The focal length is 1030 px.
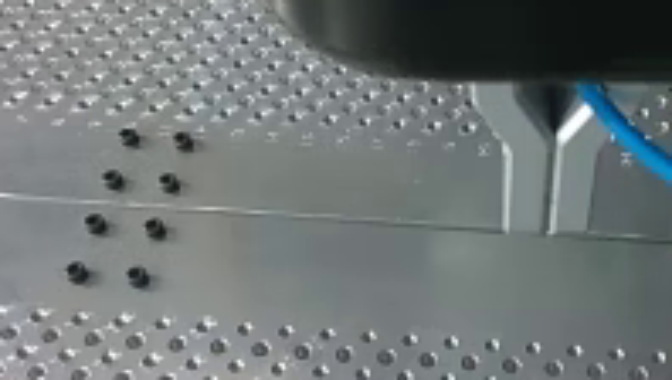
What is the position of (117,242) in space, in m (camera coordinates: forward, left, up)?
(0.550, 0.111, -0.027)

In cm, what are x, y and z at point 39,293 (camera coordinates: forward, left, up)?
(53.5, 14.4, -5.1)

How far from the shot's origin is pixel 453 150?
57.1cm

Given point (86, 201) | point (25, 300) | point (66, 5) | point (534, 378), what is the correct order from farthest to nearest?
point (66, 5), point (86, 201), point (25, 300), point (534, 378)

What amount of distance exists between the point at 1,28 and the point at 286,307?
0.909 ft

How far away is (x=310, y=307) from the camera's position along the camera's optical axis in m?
0.52

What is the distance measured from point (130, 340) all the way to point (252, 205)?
0.09 metres

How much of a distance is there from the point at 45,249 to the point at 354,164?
163mm

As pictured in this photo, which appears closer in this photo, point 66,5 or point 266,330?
point 266,330

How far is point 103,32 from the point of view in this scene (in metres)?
0.65

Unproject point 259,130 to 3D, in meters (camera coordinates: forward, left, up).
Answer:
(0.592, 0.043, 0.034)

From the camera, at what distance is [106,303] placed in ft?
1.73

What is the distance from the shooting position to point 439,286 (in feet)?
1.70

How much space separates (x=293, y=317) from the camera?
20.19 inches

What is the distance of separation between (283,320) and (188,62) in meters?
0.19

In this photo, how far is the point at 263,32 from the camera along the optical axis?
0.64 metres

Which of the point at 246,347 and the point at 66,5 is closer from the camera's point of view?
the point at 246,347

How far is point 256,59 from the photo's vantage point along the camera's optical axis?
628 mm

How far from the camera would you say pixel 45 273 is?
21.34 inches

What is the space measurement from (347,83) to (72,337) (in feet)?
0.69

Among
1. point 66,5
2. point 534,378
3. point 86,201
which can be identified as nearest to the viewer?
point 534,378

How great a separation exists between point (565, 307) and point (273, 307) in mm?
144

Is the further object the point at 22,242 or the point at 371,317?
the point at 22,242
